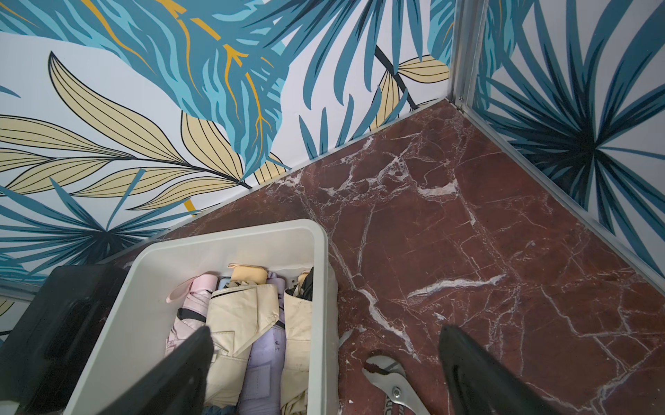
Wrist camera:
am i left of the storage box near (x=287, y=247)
No
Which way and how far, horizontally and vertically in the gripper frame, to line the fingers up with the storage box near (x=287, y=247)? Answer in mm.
55 left, 102 down
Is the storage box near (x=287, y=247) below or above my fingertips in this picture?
Above
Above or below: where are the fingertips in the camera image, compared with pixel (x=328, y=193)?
Below
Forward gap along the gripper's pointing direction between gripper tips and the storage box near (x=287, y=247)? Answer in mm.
197
